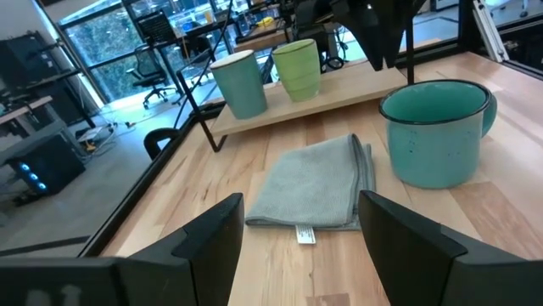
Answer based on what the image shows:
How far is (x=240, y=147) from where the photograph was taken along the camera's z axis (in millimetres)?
580

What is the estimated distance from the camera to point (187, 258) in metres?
0.058

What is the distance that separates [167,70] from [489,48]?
4.759 metres

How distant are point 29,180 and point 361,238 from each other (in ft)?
11.782

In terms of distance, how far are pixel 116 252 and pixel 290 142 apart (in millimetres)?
340

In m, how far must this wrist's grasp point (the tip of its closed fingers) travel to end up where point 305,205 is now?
0.245

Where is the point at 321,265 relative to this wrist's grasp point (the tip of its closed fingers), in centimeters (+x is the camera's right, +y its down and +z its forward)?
(4.0, 9.5, 17.7)

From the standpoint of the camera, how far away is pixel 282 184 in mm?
398

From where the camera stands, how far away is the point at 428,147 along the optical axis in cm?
29.3

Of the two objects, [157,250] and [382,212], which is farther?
[382,212]

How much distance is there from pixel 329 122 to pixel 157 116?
4041 millimetres

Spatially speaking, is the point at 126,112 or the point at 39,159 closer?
the point at 39,159

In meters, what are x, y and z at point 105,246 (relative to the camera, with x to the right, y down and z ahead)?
(-0.264, 0.141, 0.426)

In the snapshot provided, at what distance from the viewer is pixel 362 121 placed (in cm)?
51.9

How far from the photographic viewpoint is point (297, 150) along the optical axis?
1.465 ft

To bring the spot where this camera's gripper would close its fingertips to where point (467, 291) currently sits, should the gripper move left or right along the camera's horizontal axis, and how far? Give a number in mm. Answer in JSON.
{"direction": "right", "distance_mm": 28}

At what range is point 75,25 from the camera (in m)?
4.315

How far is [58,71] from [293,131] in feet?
14.927

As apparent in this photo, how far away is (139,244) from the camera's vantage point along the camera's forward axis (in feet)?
1.331

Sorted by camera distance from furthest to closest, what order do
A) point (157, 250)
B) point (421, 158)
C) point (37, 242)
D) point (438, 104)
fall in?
point (37, 242) > point (438, 104) > point (421, 158) > point (157, 250)

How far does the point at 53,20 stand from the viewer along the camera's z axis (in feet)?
13.863

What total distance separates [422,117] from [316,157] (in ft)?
0.498

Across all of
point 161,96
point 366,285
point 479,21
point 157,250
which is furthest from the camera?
point 161,96

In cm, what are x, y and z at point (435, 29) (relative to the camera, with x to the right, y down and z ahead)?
(196.2, -153.7, 331.2)

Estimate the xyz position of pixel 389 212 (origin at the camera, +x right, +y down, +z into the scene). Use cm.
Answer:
(3.5, 1.7, 8.3)

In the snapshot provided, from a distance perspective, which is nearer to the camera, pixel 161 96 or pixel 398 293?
pixel 398 293

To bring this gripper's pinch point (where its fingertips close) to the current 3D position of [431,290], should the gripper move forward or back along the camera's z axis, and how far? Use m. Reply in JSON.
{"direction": "back", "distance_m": 0.045}
